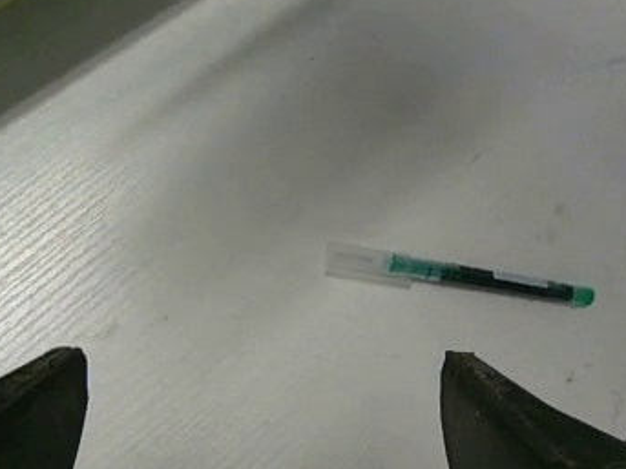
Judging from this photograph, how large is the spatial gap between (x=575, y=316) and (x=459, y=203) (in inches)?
3.29

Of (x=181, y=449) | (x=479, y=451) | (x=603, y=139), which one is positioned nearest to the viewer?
(x=479, y=451)

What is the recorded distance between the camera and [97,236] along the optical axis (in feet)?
0.992

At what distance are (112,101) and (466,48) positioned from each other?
0.612 ft

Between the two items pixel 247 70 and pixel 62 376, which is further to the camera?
pixel 247 70

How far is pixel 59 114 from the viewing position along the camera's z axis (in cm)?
31.1

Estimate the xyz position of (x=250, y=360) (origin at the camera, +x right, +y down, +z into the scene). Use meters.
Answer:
(-0.027, 0.055, 0.309)

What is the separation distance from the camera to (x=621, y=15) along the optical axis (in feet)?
1.403

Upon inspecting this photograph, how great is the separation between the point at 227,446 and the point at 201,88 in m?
0.162

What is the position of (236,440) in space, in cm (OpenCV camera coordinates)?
(-3.3, 8.8, 29.8)

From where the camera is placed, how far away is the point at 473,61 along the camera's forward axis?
386 millimetres

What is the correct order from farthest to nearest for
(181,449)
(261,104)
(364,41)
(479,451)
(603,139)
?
(603,139) > (364,41) > (261,104) > (181,449) > (479,451)

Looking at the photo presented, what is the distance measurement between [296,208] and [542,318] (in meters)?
0.136

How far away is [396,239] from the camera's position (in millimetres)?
346

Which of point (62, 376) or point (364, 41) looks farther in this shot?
point (364, 41)

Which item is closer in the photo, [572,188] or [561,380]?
[561,380]

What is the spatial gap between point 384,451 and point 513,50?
0.737 feet

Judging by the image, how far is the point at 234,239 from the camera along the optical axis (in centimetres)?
32.1

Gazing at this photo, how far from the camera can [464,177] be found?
36.6 centimetres

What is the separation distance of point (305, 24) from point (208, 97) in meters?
0.065

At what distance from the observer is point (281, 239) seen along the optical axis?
328 millimetres

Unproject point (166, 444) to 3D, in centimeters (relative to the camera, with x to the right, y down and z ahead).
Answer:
(-6.0, 8.7, 28.9)

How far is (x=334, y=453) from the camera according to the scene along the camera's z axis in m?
0.310
